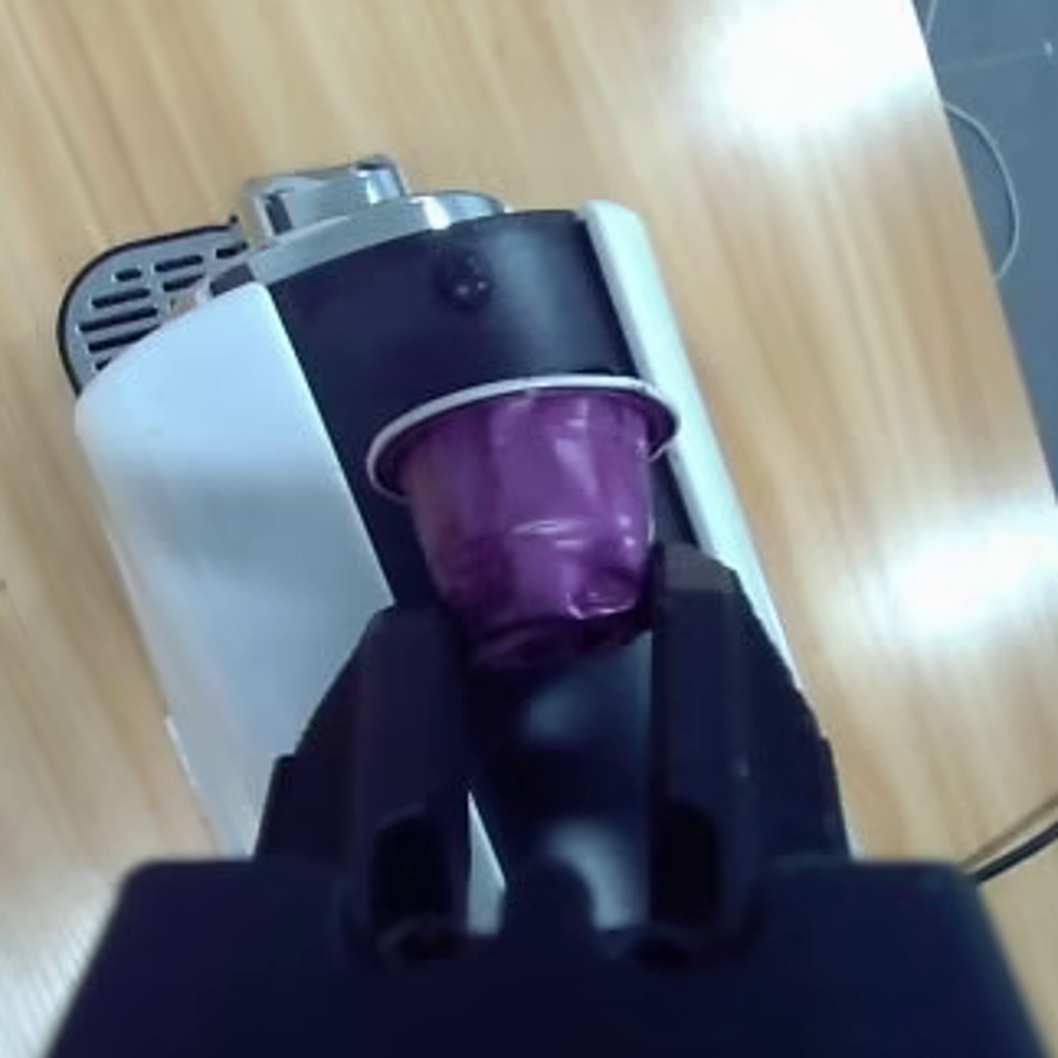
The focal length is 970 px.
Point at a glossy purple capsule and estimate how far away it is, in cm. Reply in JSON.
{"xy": [525, 519], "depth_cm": 11.6}
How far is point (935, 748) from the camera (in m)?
0.449
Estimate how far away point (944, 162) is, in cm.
45.5
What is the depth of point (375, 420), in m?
0.128
